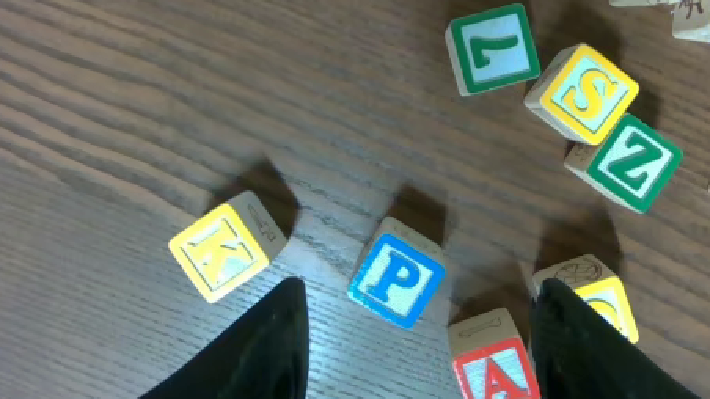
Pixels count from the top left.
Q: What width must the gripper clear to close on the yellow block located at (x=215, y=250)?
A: 3.0 centimeters.
